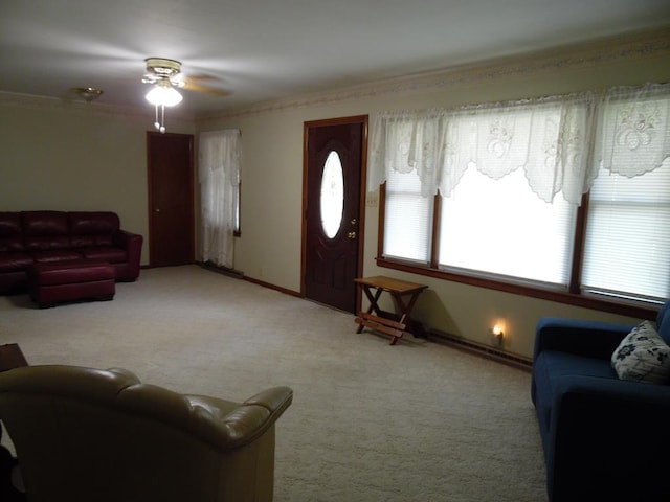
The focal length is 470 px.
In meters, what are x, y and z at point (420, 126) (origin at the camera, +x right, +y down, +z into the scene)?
(0.78, -1.14, 4.26)

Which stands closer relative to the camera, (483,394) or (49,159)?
(483,394)

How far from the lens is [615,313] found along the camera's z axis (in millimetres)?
3223

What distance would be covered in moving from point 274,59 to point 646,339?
3.24 metres

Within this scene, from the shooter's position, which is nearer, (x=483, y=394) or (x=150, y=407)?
(x=150, y=407)

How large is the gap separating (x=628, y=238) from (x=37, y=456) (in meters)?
3.45

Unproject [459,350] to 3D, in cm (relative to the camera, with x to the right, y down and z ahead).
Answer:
(108, 87, 407)

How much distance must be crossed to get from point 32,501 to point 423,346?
10.3 ft

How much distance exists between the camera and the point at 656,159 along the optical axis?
295cm

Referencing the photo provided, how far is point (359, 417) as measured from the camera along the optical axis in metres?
2.86

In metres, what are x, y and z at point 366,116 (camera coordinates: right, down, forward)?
(0.32, -1.36, 4.75)

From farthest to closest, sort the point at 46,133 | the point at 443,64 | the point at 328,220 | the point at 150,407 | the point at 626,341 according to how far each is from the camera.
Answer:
the point at 46,133 → the point at 328,220 → the point at 443,64 → the point at 626,341 → the point at 150,407

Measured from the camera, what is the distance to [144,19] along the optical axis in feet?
9.62

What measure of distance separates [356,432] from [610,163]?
2416 millimetres

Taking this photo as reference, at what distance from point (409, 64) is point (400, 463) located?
3.06 metres

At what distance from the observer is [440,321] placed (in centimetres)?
430

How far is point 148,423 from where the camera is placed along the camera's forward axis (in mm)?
1300

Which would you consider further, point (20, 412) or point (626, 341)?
point (626, 341)

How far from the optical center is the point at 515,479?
228 centimetres

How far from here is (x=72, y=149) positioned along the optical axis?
6516mm

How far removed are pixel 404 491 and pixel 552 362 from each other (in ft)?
3.53

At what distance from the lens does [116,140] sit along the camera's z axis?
6855mm

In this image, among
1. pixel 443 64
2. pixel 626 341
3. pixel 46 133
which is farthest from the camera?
pixel 46 133
